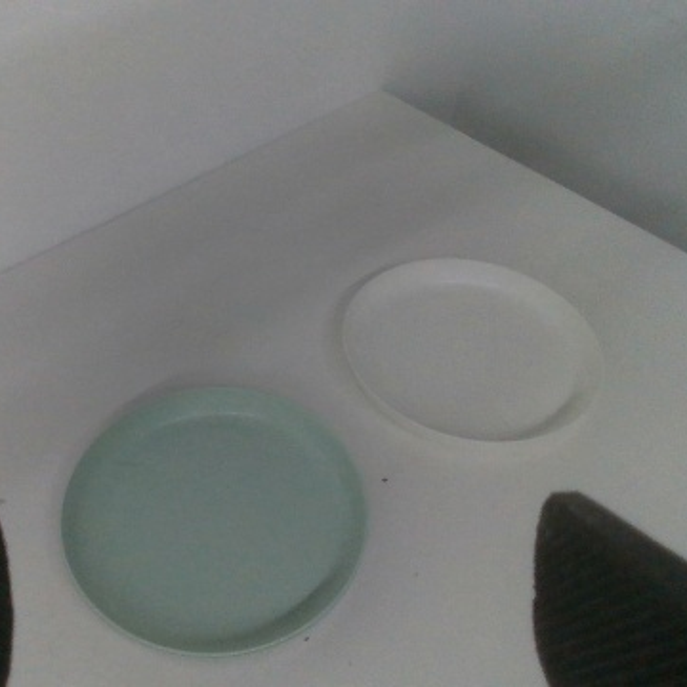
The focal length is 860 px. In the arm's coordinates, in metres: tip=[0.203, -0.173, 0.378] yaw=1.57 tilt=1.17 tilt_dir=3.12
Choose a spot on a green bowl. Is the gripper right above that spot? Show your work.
Green bowl: pixel (212, 516)
Spot straight below the gripper: below the image
Offset right in the image ≈ -0.013 m
Offset up in the image ≈ 0.247 m
Image right, in the arm's axes = (cos(yaw), sin(yaw)) = (cos(1.57), sin(1.57)) = (0.001, 1.000)
Image up, in the arm's axes = (-sin(yaw), cos(yaw)) = (-1.000, 0.001)
Move = offset right × image right + offset up × image up = -0.013 × (0.001, 1.000) + 0.247 × (-1.000, 0.001) = (-0.247, -0.013) m
Goal = tip + move = (0.203, -0.173) + (-0.247, -0.013) = (-0.044, -0.186) m
Length of the move = √((-0.247)² + (-0.013)²) = 0.247 m
Lined up (within 0.02 m)? 0.247 ≥ 0.02, so no
